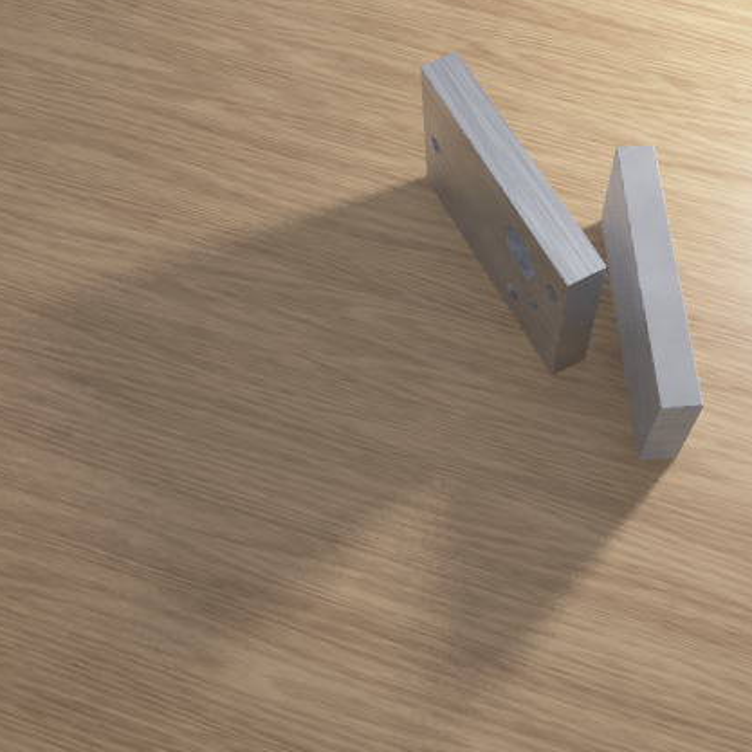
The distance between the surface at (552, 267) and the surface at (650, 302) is 7.4 centimeters.
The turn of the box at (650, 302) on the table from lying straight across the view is 88°.
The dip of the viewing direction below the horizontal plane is 65°.
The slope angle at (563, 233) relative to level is 0°.
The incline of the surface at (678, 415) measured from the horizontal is 89°.
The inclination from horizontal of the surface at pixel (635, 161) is 0°.
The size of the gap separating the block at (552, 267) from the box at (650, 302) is 2.7 centimeters.
